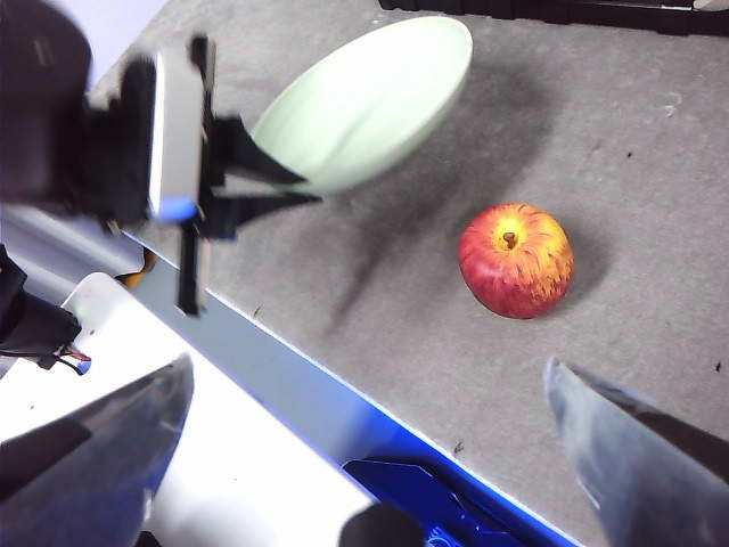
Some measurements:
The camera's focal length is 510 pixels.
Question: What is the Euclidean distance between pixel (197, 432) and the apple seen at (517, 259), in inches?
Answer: Estimated: 11.5 inches.

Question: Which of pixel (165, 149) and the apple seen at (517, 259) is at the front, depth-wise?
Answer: It looks like pixel (165, 149) is nearer.

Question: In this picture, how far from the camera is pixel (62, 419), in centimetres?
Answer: About 9.4 centimetres.

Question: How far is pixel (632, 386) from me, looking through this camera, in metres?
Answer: Close to 0.312 metres.

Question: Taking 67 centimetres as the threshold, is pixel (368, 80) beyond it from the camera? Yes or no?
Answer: no

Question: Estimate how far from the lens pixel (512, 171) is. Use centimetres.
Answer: Roughly 41.7 centimetres.

